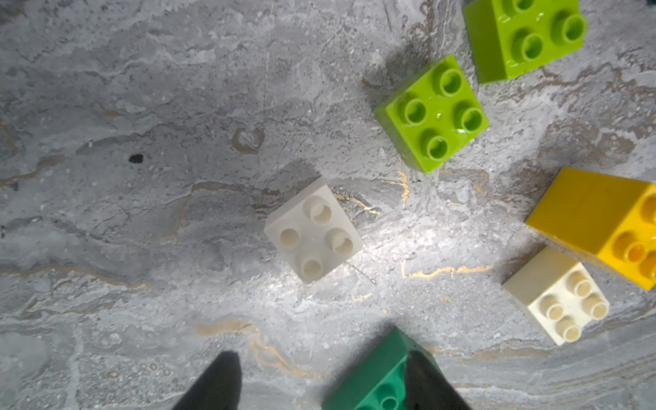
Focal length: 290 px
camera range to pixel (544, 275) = 14.6 centimeters
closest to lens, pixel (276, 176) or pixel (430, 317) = pixel (276, 176)
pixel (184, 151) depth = 12.8 centimeters
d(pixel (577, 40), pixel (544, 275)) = 9.9 centimeters
